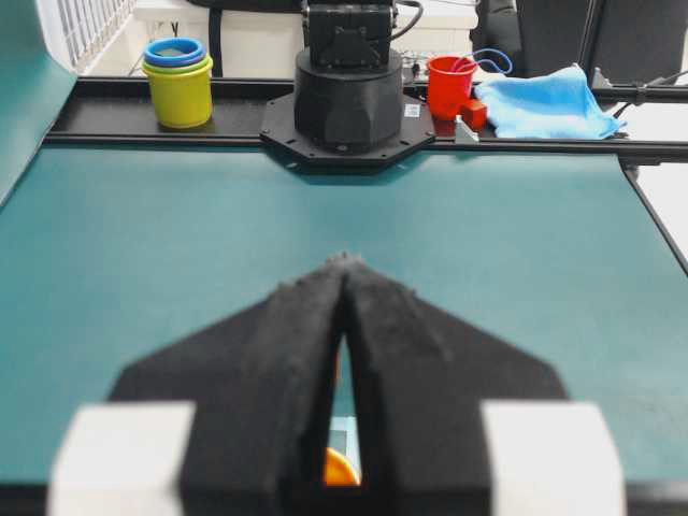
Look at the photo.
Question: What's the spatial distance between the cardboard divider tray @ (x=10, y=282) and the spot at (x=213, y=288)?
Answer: Not in this picture

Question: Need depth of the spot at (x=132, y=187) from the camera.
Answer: Approx. 78.1 cm

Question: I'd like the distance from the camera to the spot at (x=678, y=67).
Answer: Approx. 172.2 cm

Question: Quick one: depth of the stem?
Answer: No stem in this image

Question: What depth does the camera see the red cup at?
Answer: Approx. 91.8 cm

